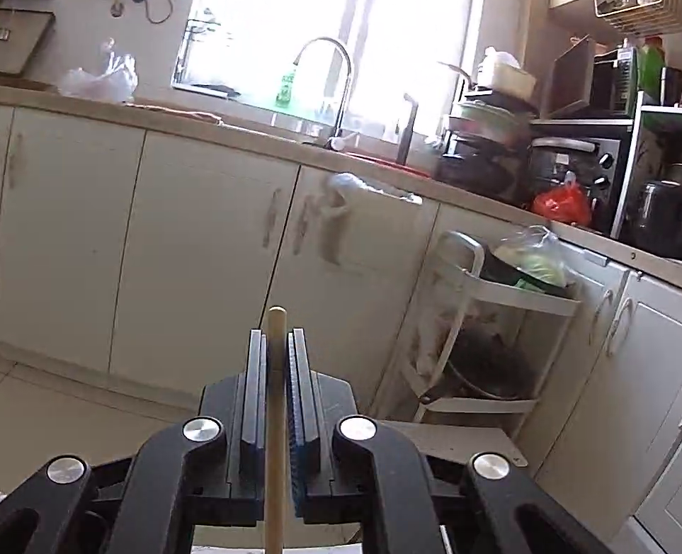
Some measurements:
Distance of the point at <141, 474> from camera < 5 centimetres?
no
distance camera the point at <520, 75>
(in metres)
about 1.347 metres
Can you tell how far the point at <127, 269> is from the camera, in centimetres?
about 98.8 centimetres
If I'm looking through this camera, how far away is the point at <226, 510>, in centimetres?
about 6.8 centimetres
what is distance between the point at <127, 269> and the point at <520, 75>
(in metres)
about 1.415 metres
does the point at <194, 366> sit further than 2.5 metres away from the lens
no
